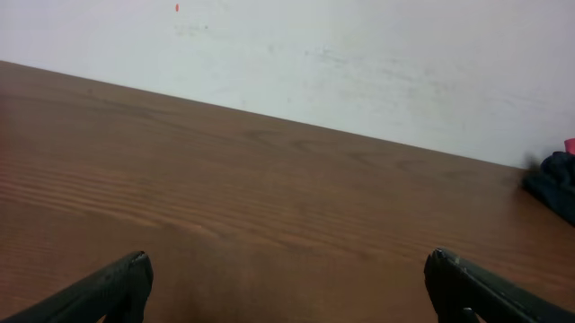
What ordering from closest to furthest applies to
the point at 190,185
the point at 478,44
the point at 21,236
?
the point at 21,236 < the point at 190,185 < the point at 478,44

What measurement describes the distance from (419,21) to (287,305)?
0.51 meters

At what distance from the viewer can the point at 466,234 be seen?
0.42m

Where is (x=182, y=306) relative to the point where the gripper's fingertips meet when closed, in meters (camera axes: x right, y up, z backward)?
(-0.089, -0.087, -0.148)

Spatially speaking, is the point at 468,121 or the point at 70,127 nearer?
the point at 70,127

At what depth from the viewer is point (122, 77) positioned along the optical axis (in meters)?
0.57

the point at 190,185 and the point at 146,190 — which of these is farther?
the point at 190,185

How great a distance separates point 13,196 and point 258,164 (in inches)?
11.13

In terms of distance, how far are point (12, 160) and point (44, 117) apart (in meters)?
0.11

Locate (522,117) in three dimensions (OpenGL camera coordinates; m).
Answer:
(0.494, 0.094, -0.615)

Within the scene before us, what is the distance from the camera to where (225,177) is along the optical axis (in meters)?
0.40

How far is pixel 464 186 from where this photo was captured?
21.34 inches

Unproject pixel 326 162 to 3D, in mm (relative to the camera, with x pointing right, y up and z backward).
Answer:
(62, -1, -501)

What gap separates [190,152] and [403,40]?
0.42 m

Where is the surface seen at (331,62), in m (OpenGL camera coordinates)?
(0.078, 0.190, -0.553)

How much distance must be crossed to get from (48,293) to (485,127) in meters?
0.75

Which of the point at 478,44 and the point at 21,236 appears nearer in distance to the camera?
the point at 21,236

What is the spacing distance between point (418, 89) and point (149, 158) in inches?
19.86

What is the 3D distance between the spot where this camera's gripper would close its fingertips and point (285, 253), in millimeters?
230

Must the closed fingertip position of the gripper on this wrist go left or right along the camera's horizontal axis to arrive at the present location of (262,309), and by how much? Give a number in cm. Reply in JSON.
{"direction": "left", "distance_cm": 2.3}

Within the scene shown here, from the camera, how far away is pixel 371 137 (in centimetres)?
63.7

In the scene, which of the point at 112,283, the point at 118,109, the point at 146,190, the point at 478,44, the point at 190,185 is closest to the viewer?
the point at 112,283

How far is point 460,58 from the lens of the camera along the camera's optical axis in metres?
0.55

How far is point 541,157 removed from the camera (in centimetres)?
66.5

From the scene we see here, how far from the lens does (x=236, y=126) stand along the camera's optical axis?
1.770 feet

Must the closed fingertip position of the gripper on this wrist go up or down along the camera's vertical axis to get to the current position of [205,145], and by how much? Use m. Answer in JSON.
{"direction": "up", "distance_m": 0.060}

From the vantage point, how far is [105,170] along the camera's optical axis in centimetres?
36.0
